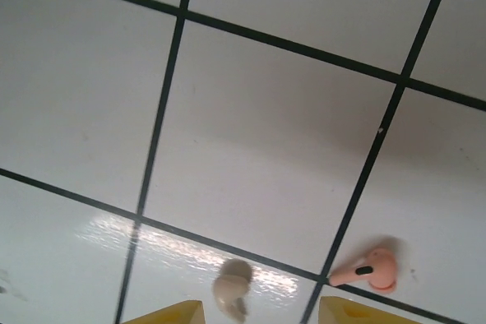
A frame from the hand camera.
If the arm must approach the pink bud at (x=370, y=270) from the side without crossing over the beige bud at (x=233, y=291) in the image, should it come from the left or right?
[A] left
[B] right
[B]
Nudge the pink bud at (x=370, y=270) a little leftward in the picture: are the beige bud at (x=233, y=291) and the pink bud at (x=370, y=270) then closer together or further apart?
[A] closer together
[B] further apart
[A]
